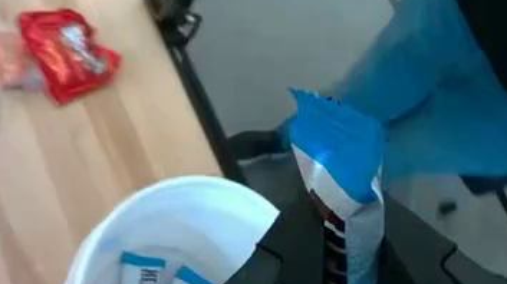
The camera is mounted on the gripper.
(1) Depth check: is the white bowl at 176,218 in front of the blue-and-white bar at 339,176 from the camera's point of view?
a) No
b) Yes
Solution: a
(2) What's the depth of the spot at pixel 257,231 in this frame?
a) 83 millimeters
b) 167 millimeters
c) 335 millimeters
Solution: c
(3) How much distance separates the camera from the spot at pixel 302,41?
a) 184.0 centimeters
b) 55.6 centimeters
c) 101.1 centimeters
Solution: a
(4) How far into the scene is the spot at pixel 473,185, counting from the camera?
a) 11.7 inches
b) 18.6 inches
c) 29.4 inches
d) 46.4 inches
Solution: d
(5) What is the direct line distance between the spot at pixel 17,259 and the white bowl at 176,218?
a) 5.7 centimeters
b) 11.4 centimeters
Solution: b
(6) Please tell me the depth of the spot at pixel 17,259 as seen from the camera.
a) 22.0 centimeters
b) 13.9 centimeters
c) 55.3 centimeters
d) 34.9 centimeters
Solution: d
